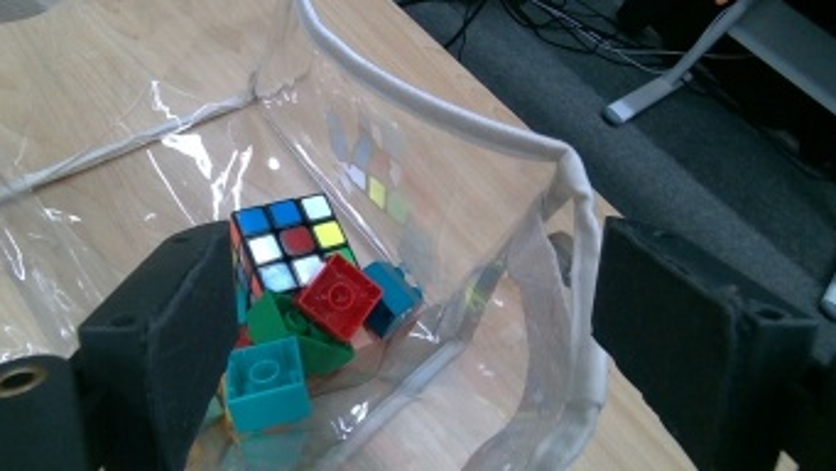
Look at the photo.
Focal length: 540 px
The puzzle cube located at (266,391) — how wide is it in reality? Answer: Approximately 3.3 centimetres
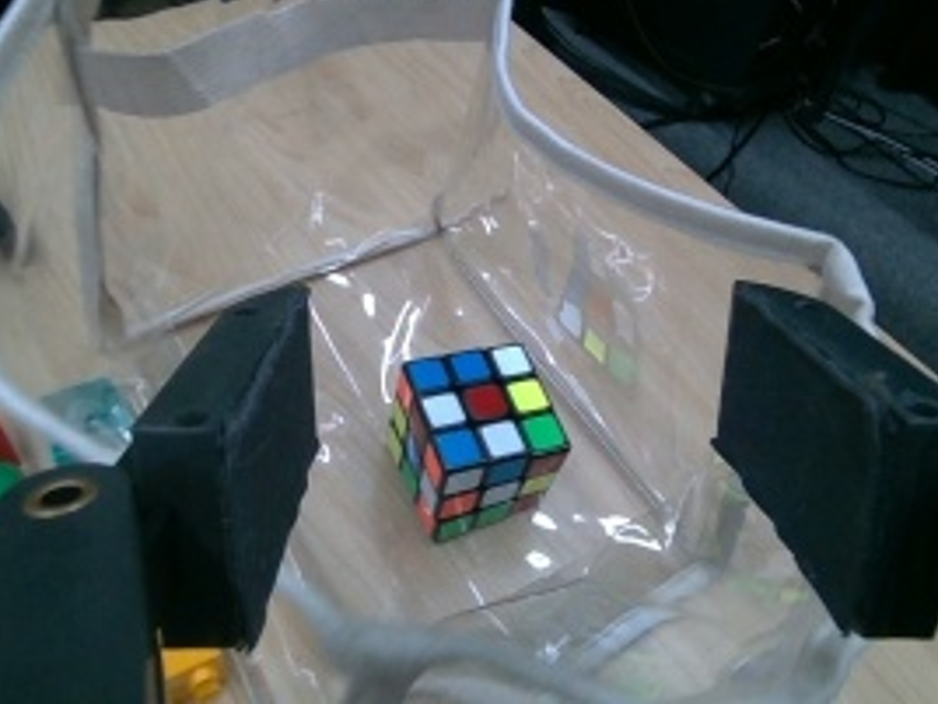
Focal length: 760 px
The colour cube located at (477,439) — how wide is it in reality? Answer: Approximately 7.2 centimetres
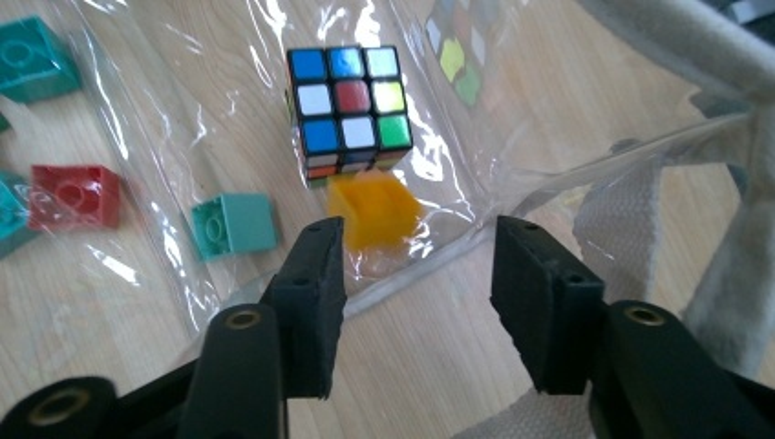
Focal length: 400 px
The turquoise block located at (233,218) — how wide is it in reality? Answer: Approximately 4.0 centimetres
